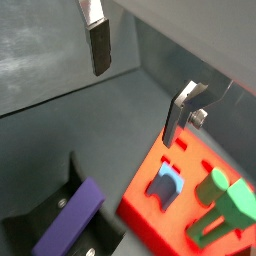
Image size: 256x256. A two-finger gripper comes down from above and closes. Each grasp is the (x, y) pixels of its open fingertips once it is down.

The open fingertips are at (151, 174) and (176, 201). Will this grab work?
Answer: Yes

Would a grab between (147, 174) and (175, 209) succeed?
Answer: Yes

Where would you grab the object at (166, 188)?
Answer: [[149, 173], [177, 205]]

